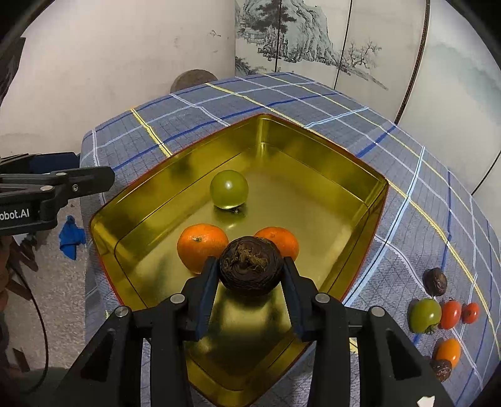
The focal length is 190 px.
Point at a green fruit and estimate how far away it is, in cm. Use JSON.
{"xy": [228, 184], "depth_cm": 16.9}
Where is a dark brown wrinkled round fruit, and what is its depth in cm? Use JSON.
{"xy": [249, 262], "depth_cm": 10.1}
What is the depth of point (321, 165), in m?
0.22
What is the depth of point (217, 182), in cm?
17.1
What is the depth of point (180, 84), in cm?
122.0
